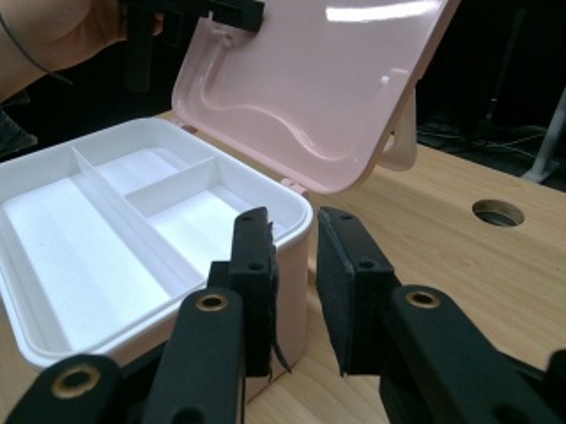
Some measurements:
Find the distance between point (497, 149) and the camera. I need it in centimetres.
~180.3 cm

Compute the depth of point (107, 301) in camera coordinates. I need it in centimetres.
~20.3 cm

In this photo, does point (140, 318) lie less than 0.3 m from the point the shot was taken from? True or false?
true

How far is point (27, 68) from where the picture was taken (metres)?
~0.283 m

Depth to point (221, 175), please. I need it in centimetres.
~28.3 cm

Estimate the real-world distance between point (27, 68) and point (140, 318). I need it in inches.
~9.5 in

